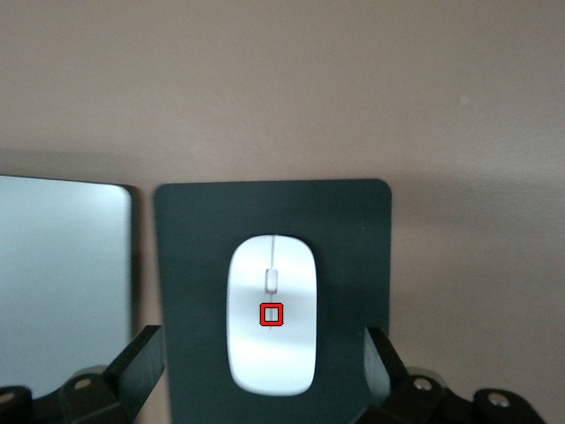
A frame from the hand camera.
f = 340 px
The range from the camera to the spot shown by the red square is 22.6 cm.
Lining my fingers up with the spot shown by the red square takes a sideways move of 0.1 cm to the right.
